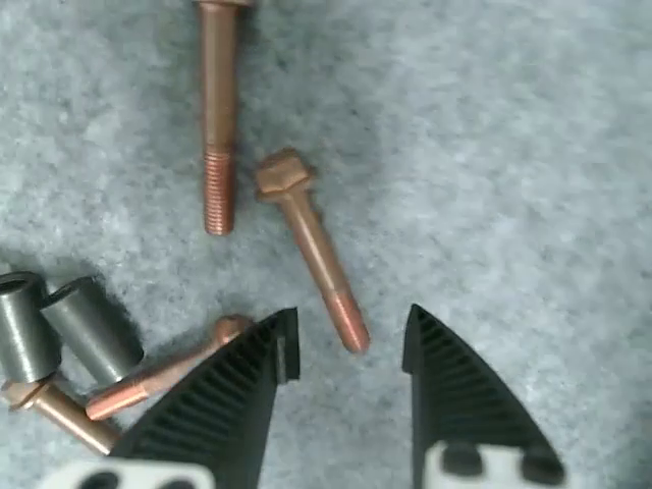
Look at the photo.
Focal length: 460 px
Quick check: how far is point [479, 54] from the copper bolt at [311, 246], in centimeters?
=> 7.5 centimeters
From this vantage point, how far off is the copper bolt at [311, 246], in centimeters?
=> 14.5 centimeters
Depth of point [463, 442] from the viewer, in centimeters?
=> 7.9 centimeters
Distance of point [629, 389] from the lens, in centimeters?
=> 17.9 centimeters
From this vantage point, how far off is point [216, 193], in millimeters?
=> 141 millimeters
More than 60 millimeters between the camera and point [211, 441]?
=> yes
